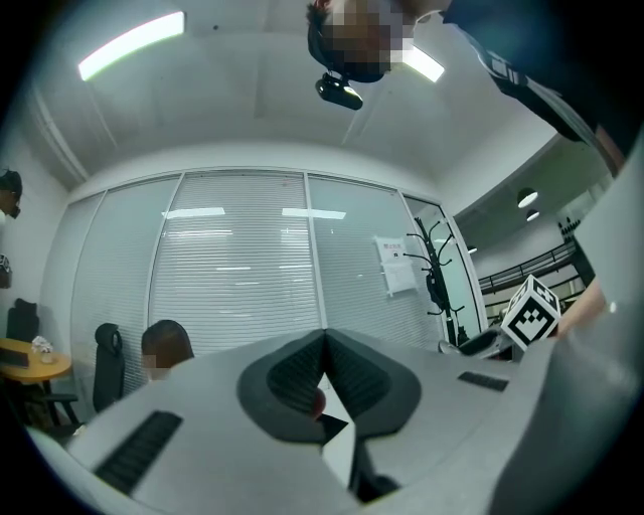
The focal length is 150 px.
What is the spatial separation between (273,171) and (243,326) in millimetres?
1136

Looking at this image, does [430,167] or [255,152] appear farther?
[430,167]

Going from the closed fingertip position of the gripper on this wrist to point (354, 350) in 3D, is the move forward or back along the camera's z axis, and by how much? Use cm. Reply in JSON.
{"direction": "back", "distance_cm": 3.1}

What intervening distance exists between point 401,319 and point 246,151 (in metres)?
1.896

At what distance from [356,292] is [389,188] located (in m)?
1.181

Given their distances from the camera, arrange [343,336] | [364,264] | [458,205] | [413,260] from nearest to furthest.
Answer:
[343,336] < [364,264] < [413,260] < [458,205]

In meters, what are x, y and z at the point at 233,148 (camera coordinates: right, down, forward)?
(-0.810, -0.998, 1.081)

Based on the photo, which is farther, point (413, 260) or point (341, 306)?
point (413, 260)

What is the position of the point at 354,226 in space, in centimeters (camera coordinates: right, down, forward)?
(24.2, -24.4, 114.4)

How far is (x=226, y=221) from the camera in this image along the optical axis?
0.873 meters

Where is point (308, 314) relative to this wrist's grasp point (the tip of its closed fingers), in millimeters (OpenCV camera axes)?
(-94, 270, 730)

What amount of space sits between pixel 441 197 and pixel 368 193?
1.486 metres

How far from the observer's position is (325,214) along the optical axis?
1.104 meters

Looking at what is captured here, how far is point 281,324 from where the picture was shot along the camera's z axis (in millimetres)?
780

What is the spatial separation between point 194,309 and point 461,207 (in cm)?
300.7

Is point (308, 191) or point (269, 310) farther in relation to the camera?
point (308, 191)

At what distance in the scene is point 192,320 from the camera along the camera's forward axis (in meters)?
0.638

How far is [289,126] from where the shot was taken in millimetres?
1406

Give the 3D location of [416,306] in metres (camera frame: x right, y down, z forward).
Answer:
(0.738, 0.383, 1.072)

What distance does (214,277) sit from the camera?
0.751 m

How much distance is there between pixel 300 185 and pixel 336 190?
308mm

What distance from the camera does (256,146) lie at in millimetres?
1158

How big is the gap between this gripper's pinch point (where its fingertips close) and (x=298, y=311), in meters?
0.776

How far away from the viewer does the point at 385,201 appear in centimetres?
136.4

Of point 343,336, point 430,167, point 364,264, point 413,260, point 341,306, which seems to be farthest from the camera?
point 430,167

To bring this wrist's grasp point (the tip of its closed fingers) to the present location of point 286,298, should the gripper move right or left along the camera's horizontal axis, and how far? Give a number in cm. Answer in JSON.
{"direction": "left", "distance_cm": 21.9}

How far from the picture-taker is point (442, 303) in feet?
2.725
